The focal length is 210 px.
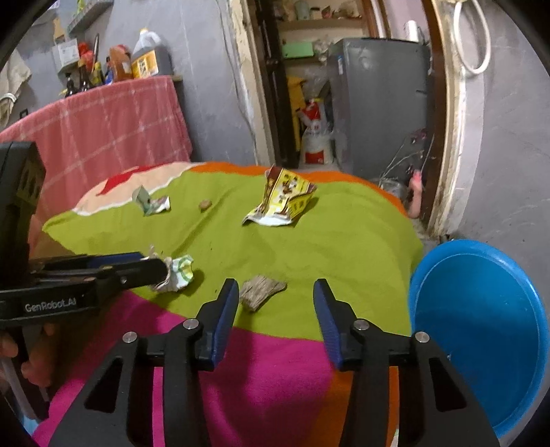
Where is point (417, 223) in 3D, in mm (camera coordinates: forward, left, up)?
(839, -689, 30)

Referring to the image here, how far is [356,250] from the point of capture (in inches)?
6.54

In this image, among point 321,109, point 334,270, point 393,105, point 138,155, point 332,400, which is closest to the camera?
point 332,400

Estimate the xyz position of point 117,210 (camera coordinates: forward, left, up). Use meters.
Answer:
(0.249, 0.229, 0.028)

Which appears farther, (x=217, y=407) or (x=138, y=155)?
(x=138, y=155)

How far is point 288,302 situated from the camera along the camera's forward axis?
136mm

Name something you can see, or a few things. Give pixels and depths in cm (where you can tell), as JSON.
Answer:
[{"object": "pink checked cloth", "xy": [113, 127], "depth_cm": 32.6}, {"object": "flat brown scrap", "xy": [261, 291], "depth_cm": 14.1}, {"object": "blue basin", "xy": [481, 327]}, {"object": "wrapper", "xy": [180, 272], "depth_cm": 14.9}]

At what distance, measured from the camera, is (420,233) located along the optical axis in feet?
2.600

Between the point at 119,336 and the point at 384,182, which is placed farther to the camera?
the point at 384,182

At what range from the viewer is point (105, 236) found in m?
0.205

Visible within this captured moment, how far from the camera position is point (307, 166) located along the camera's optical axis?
1516mm

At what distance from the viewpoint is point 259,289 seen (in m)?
0.142

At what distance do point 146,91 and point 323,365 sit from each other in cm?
64.4

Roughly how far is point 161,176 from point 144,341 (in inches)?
12.64

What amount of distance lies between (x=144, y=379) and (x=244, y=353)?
0.215 ft

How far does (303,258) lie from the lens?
16.8cm

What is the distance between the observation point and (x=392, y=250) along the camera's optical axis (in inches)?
6.52

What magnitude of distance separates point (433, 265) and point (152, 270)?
28.7cm
